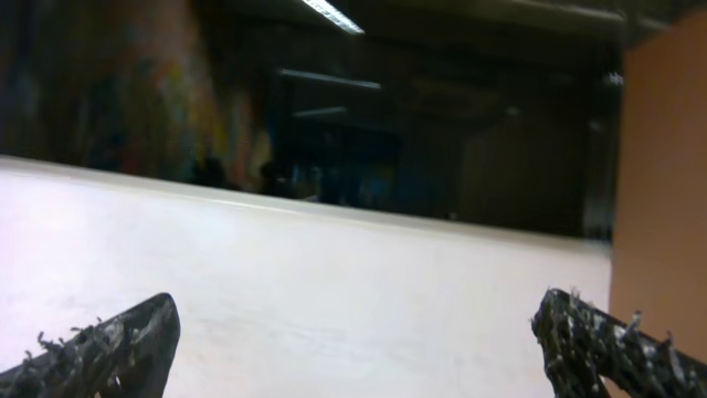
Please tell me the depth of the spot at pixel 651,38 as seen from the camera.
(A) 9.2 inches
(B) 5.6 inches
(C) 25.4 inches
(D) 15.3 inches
C

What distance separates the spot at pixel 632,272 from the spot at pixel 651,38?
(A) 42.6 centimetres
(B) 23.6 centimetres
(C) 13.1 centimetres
A

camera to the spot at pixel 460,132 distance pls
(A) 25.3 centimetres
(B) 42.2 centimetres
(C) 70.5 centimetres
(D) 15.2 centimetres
C

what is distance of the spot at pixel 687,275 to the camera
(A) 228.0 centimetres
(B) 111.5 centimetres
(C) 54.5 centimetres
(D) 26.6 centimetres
C

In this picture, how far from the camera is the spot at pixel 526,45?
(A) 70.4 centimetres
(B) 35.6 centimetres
A

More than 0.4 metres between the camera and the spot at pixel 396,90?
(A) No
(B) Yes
B

